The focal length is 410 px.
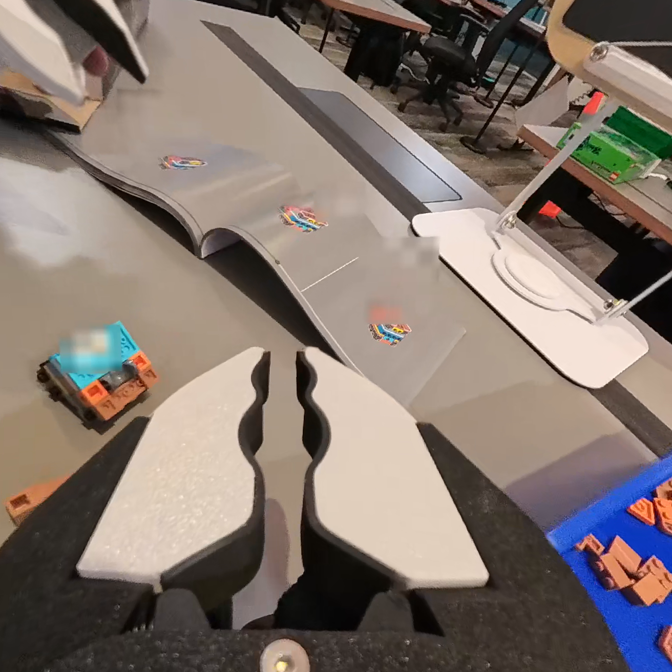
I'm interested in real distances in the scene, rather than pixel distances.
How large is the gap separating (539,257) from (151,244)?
1.317 ft

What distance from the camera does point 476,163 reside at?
364.9cm

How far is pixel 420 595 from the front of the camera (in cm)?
6.1

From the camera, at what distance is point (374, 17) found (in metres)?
2.186

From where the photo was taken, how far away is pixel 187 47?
53.3 cm

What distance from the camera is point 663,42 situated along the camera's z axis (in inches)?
15.11

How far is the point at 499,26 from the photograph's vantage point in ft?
11.721

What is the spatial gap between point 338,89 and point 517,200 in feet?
1.091

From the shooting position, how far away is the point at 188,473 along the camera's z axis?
75 millimetres

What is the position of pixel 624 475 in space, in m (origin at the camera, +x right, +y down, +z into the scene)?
(0.193, 0.099, 0.302)

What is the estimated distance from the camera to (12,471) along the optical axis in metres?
0.147

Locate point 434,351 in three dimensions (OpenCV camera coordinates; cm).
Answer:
(6.6, 1.5, 31.0)

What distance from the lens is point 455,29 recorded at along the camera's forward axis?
162.77 inches

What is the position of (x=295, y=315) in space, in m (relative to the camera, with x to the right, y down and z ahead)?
(-0.031, -0.011, 0.280)
